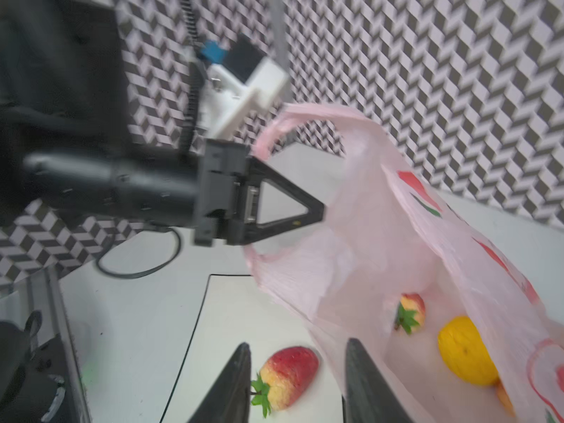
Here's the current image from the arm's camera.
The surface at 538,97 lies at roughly 37.0 centimeters from the camera.
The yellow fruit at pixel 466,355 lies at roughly 24.7 centimeters from the camera.
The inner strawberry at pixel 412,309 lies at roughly 31.6 centimeters from the camera.
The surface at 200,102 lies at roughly 17.9 centimeters from the camera.
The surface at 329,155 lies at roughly 73.2 centimeters from the camera.
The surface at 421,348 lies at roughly 29.7 centimeters from the camera.
